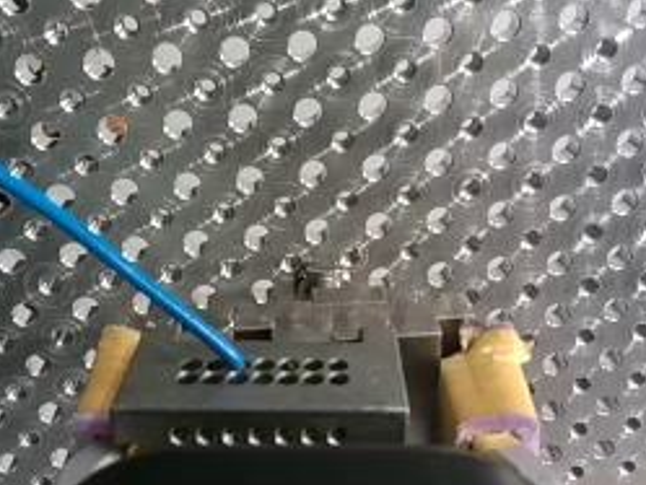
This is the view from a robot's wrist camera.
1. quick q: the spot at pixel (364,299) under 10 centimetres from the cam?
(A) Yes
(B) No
B
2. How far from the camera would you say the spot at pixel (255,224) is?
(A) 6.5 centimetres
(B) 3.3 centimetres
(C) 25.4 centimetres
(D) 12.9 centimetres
C
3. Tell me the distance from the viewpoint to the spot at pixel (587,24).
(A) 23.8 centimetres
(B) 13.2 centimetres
A
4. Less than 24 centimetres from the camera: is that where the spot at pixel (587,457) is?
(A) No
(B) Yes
A
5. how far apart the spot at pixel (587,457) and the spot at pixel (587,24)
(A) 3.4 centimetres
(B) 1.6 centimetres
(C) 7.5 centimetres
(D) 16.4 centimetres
D
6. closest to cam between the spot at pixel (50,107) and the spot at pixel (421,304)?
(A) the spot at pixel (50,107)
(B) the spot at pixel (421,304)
A
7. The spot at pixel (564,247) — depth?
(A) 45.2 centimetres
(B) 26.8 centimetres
B
